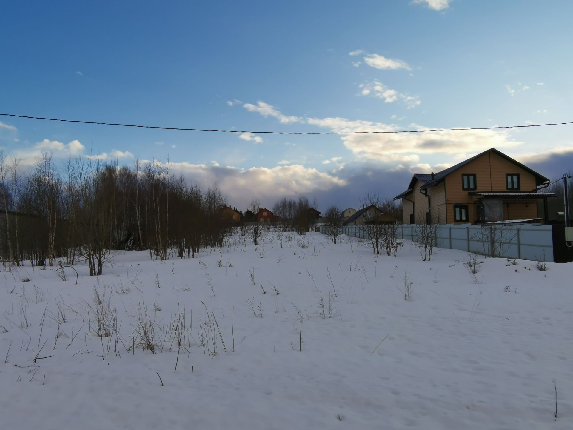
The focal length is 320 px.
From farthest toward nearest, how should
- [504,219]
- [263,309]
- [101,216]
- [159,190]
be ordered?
1. [504,219]
2. [159,190]
3. [101,216]
4. [263,309]

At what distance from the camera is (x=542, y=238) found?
1176 cm

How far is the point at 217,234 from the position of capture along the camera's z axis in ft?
70.5

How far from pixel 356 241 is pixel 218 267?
597 inches

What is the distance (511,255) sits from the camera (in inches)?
519

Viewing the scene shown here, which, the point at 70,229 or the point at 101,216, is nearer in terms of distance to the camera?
the point at 101,216

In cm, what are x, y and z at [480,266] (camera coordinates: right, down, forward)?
(668, 176, 1103)

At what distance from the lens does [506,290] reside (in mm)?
8203

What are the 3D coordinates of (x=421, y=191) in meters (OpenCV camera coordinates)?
(12.83, -2.23, 30.59)

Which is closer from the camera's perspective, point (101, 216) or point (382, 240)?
point (101, 216)

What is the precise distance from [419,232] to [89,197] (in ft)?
57.3

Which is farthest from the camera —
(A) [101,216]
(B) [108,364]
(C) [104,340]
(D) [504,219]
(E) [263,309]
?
(D) [504,219]

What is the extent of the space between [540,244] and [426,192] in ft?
61.1

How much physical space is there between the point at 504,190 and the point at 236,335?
29.2m

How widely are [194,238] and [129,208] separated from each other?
440 inches

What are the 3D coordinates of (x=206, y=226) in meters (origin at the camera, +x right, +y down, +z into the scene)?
(-5.07, 0.74, 20.23)

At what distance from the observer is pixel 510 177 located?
27.5m

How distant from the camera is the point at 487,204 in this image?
26.0 meters

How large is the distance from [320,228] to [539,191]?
26472 mm

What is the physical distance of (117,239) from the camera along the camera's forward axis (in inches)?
992

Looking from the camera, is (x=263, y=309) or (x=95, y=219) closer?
(x=263, y=309)

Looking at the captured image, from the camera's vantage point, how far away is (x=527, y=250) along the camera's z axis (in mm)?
12430

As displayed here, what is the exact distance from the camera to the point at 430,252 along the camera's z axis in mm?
14477
